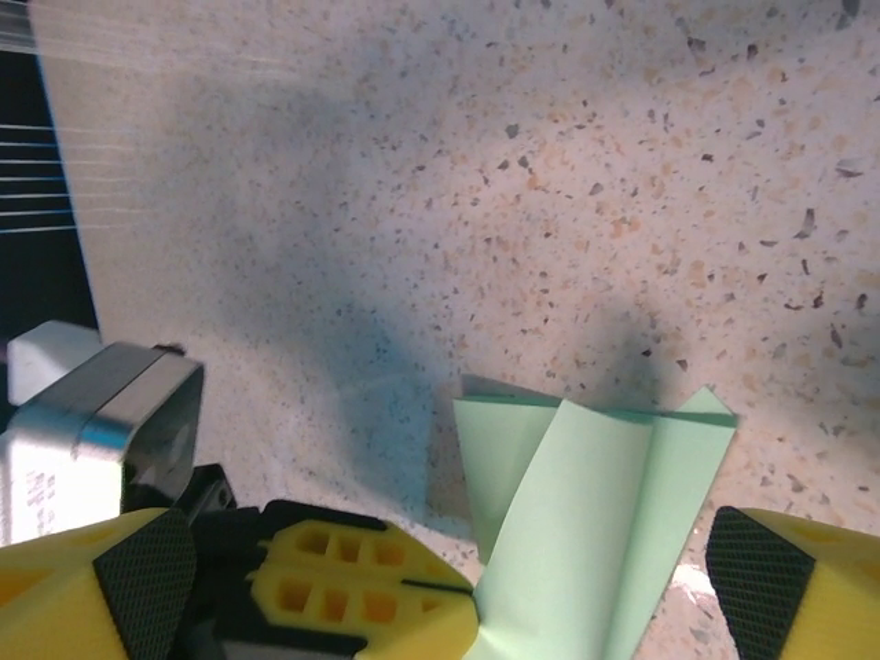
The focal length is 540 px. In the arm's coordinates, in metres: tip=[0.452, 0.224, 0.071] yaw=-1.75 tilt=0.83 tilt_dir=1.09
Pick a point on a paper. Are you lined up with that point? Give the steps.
Paper: at (587, 495)
Spot straight below the gripper: (610, 441)
Error right in the image ≈ -0.004 m
Error up in the image ≈ -0.015 m
Image right, in the arm's axes = (cos(yaw), sin(yaw)) = (cos(-1.75), sin(-1.75)) = (-0.178, -0.984)
Image up, in the arm's axes = (-sin(yaw), cos(yaw)) = (0.984, -0.178)
Move = error right · image right + error up · image up = -0.004 · (-0.178, -0.984) + (-0.015) · (0.984, -0.178) = (-0.014, 0.007) m
Goal = tip + move = (0.452, 0.224) + (-0.014, 0.007) = (0.438, 0.231) m
Distance to move = √((-0.014)² + 0.007²) = 0.016 m
Lined up (within 0.02 m)? 0.016 < 0.02, so yes
